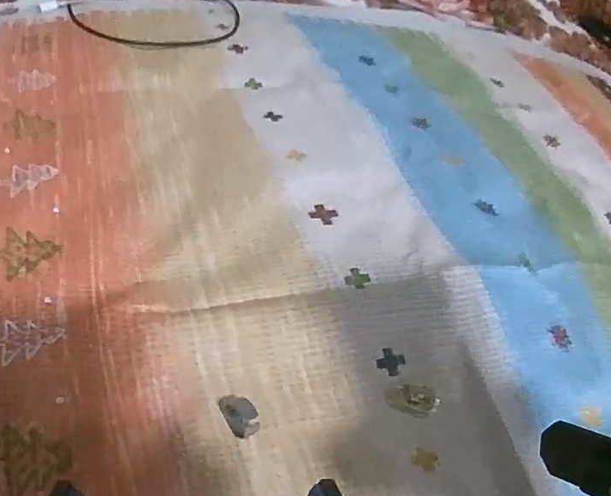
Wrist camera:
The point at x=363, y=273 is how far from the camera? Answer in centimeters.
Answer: Somewhere near 32 cm.
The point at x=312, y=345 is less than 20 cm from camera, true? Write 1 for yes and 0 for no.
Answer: 0
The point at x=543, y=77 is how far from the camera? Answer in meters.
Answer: Maybe 0.68 m.
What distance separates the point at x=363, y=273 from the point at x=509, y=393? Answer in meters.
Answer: Close to 0.11 m.
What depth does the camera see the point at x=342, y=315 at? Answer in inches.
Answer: The point at x=342, y=315 sits about 12 in away.
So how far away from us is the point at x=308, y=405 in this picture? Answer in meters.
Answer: It's roughly 0.25 m from the lens.
